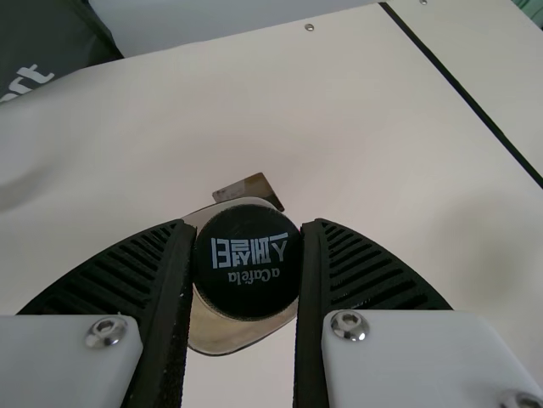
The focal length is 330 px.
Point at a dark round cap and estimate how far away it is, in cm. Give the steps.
Pixel: (248, 248)
Edges: (243, 318), (250, 205)
Span in the image = √((250 - 243)² + (318 - 205)²) = 113 px
True span ≈ 3.8 cm
Distance = focal length · true span / span in the image = 330 · 3.8 / 113 = 11.1 cm
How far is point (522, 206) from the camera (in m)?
0.44
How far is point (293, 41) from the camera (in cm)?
46.8
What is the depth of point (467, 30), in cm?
58.2
